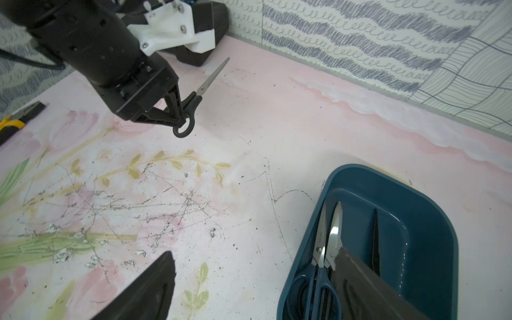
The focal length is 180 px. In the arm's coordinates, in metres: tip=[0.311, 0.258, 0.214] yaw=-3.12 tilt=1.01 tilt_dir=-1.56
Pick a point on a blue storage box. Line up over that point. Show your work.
Blue storage box: at (418, 246)
Where the gripper would land: (251, 268)
Error right in the picture ~ 0.243 m
Error up in the picture ~ 0.029 m
Picture right, in the arm's axes = (cos(yaw), sin(yaw)) = (cos(-3.12), sin(-3.12)) = (-1.000, -0.022)
Picture up, in the arm's axes = (-sin(yaw), cos(yaw)) = (0.022, -1.000)
Move = error right * picture right + error up * picture up = 0.243 * (-1.000, -0.022) + 0.029 * (0.022, -1.000) = (-0.242, -0.034) m
Goal = tip + move = (0.311, 0.258) + (-0.242, -0.034) = (0.069, 0.224) m
Length of the move = sqrt((-0.242)**2 + (-0.034)**2) = 0.244 m
Lined up before the move (within 0.02 m)? 0.244 >= 0.02, so no
